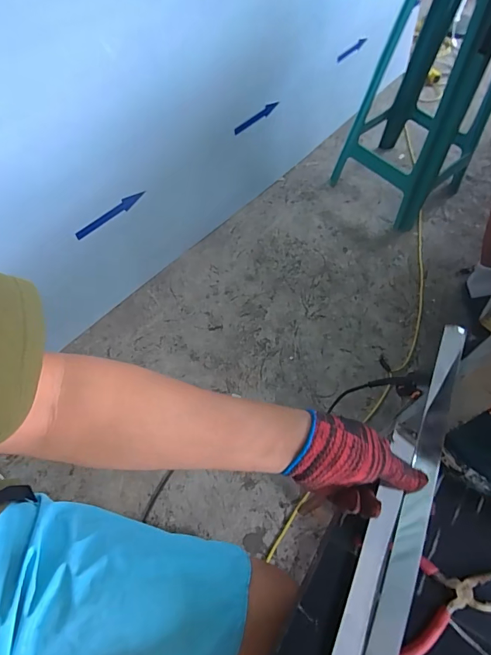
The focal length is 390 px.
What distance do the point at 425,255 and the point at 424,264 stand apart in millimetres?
46

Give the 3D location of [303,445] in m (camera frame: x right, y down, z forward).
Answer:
(0.052, 0.107, 0.352)

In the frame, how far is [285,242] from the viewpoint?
1.395 metres

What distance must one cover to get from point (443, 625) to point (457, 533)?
0.087 m

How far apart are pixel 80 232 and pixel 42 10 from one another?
42.6 cm

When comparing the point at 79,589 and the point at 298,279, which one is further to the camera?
the point at 298,279

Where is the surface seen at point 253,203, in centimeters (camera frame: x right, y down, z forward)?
(3.1, -45.7, 147.5)

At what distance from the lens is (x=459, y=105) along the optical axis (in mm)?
1146

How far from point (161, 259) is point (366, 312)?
66.8cm

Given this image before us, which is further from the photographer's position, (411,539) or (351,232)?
(351,232)

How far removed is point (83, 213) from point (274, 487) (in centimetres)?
81.9

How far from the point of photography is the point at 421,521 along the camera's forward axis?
14.94 inches

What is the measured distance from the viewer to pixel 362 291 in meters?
1.296

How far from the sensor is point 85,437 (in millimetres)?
322

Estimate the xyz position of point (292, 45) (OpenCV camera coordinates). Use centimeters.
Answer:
(16.0, -95.1, 136.6)

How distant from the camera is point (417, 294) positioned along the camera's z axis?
129.9 cm

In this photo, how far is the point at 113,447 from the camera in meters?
0.332

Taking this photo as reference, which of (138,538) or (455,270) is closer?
(138,538)

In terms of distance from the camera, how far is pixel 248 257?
53.56 inches

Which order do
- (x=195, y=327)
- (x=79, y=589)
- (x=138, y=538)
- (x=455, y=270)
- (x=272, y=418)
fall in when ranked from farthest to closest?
(x=455, y=270), (x=195, y=327), (x=138, y=538), (x=79, y=589), (x=272, y=418)

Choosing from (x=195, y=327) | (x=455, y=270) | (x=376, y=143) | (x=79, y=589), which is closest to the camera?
(x=79, y=589)

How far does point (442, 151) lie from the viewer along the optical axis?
1.255m

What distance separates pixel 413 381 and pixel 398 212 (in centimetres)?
93.9
